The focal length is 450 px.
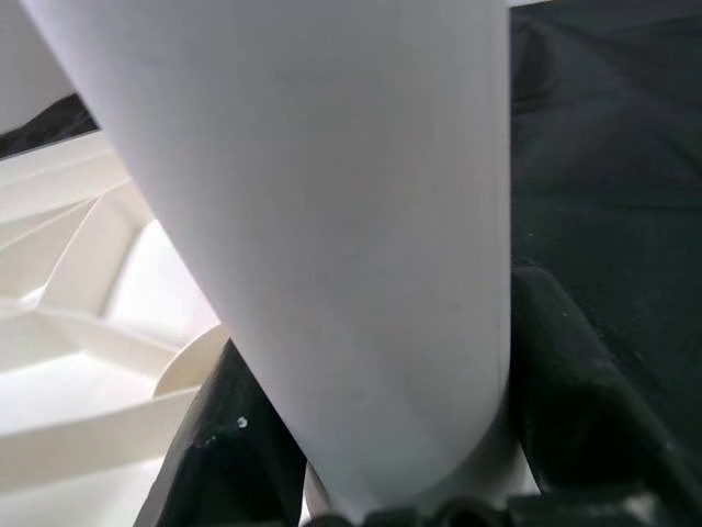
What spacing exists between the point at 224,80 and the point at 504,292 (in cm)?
4.0

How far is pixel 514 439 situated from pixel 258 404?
3.9 centimetres

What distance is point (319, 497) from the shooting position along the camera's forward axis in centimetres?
7.1

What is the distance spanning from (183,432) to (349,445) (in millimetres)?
23

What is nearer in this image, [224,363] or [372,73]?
[372,73]

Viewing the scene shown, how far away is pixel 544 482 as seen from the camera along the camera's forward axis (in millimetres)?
61

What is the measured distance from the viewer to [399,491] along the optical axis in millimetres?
63

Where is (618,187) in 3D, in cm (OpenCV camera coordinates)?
(13.7, -3.7, 22.9)

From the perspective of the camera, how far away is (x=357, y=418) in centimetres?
5.5

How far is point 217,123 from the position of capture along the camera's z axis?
0.04 meters

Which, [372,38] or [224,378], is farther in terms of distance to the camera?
[224,378]

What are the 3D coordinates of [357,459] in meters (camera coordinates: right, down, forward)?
(0.001, 0.027, 0.060)

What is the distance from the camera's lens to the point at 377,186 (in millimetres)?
49

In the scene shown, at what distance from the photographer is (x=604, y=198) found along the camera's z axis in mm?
223

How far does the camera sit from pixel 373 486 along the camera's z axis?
0.207 feet

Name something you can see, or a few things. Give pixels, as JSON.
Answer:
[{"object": "leg", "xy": [328, 221]}]
